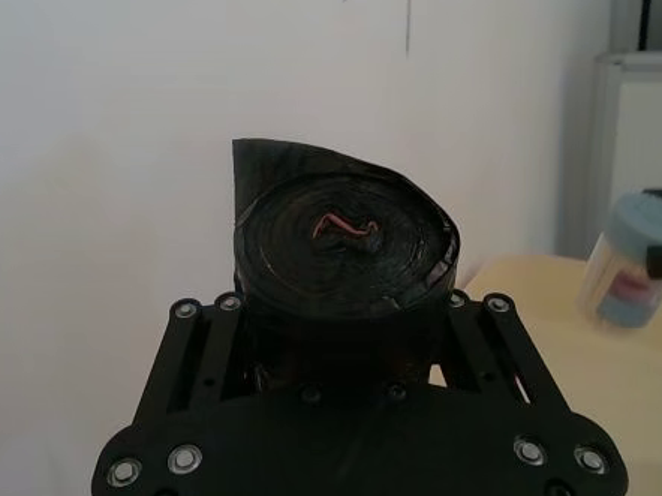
Query: From where this photo was taken, how far away is the point at column 526, row 393 (inches)? Round it. Number only.
Result: 5
Query: How much is the distance from the point at column 518, row 361 to the point at column 408, row 33 (inches)? Round it. Number only.
Result: 13
Query: Depth of the point at column 408, row 227 from the viewer (inches)? Round it. Number only.
Result: 6
Query: For this image, determine the depth of the point at column 578, row 126. Answer in inches. Round it. Number only.
Result: 36
Query: The point at column 128, row 478 to the point at column 318, row 200, how far (inches)? Round it. Number only.
Result: 3
Query: Find out if the point at column 408, row 33 is farther than 10 inches from the camera
Result: yes
Query: Looking at this photo, what's the depth of the point at column 128, row 478 (inches)? Round it. Number only.
Result: 4
